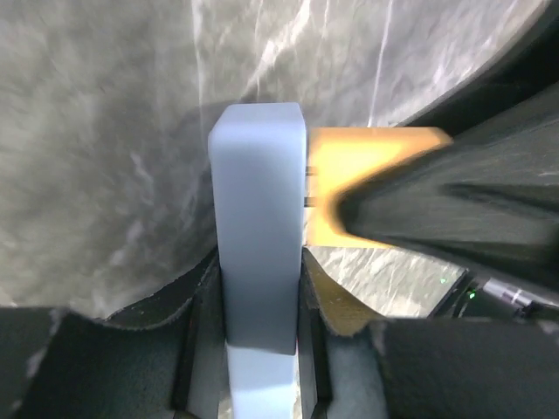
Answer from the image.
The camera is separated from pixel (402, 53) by 19cm.
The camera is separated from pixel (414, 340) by 3cm.
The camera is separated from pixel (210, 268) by 11cm.
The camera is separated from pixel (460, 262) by 11cm.
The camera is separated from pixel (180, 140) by 12cm.
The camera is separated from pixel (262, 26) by 13cm.
